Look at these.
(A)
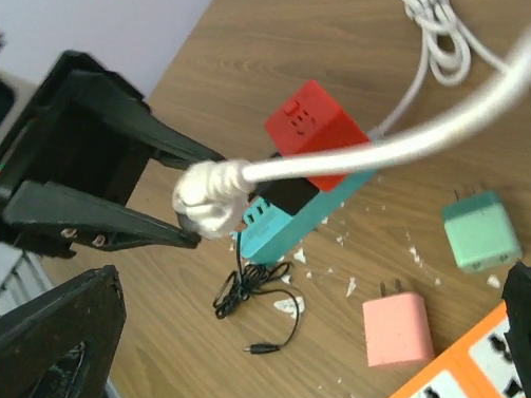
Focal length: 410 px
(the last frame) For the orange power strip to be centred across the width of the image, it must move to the left.
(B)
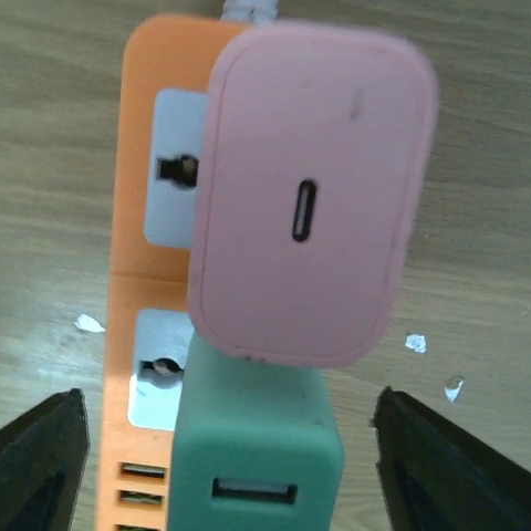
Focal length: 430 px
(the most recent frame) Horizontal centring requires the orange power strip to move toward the right.
